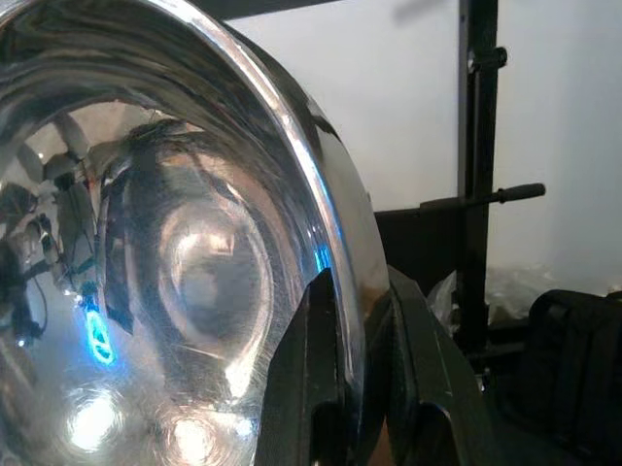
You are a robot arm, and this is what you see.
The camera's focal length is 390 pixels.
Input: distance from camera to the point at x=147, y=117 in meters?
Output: The camera is 0.125 m from the point at x=147, y=117.
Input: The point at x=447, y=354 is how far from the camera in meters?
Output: Close to 0.071 m.
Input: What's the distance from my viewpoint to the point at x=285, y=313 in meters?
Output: Around 0.119 m.
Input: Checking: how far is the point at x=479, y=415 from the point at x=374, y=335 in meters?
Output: It's about 0.021 m.
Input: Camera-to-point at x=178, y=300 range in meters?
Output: I'd say 0.137 m.
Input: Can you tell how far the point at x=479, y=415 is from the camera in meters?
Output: Its depth is about 0.064 m.
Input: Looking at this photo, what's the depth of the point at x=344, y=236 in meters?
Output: 0.067 m, roughly.
